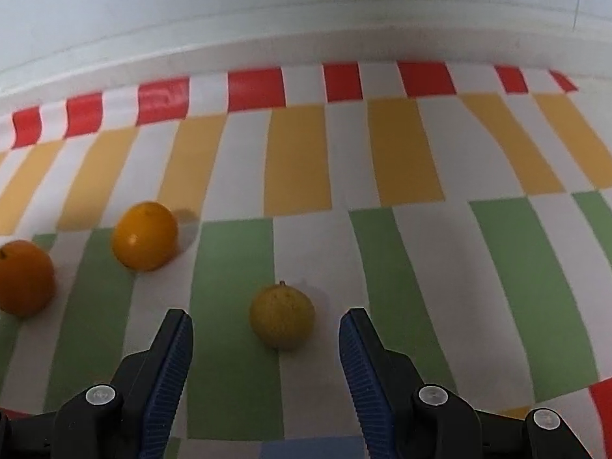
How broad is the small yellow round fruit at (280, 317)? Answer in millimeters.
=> Maybe 27 mm.
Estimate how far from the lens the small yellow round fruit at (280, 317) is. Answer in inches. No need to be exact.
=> 6 in or so.
